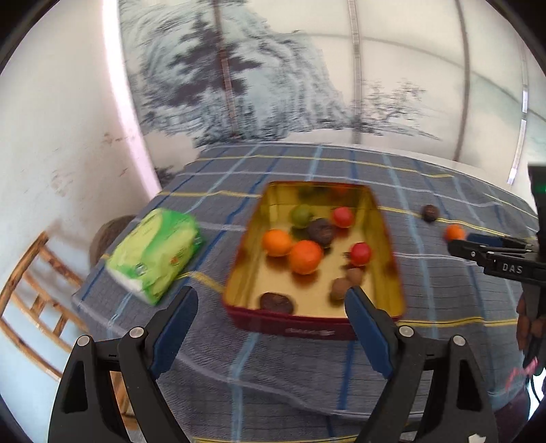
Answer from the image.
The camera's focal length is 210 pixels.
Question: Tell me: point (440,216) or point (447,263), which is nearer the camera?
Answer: point (447,263)

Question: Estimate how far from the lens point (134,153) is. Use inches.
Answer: 34.2 inches

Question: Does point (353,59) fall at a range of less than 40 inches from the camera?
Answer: yes

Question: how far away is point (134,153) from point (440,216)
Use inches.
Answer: 48.8 inches

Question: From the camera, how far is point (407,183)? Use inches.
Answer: 16.5 inches

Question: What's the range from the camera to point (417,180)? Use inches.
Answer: 16.9 inches

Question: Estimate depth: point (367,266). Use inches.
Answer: 10.1 inches

